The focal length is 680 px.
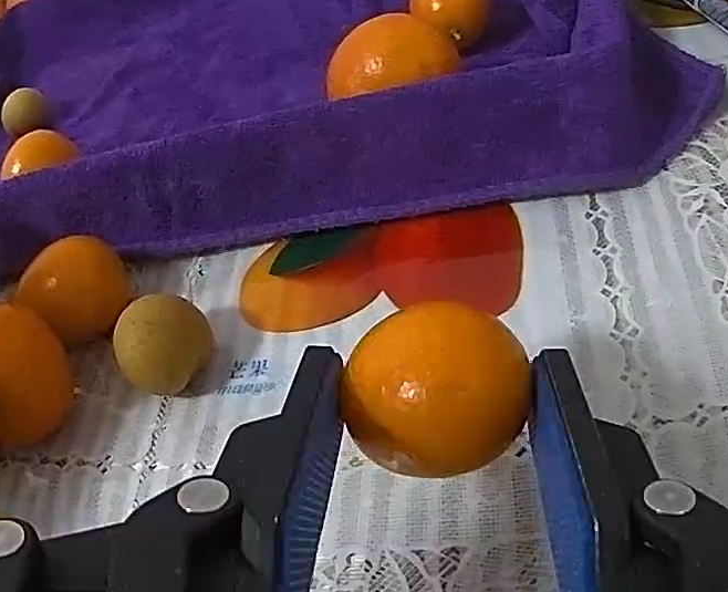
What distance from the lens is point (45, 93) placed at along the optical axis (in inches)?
13.18

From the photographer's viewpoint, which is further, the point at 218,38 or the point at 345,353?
the point at 218,38

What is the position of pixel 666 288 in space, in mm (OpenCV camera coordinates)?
(75, 0, 159)

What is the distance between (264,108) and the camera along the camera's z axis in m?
0.256

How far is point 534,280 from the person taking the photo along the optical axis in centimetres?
17.4

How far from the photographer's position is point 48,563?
73 millimetres

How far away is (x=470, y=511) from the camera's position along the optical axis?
0.140m

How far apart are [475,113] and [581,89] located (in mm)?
30

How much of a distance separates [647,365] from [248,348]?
0.105 meters

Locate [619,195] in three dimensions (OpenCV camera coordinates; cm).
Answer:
(7.2, -2.8, 18.2)

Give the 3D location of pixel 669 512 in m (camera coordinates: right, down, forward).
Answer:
(0.035, 0.027, 0.072)

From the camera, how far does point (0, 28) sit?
0.360 metres

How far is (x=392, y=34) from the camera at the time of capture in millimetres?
193

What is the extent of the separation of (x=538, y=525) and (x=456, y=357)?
0.175ft

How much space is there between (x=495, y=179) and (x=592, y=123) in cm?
3.2

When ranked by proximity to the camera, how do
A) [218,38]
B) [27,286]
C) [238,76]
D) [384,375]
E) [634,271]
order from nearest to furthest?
[384,375] < [634,271] < [27,286] < [238,76] < [218,38]

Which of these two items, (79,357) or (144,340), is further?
(79,357)

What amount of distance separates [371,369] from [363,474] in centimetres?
5.4

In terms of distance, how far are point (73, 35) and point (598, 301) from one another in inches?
13.64

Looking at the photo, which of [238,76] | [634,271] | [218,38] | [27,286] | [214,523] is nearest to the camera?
[214,523]

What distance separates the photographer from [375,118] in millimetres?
184

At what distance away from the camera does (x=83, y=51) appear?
0.358m

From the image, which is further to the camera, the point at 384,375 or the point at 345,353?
the point at 345,353
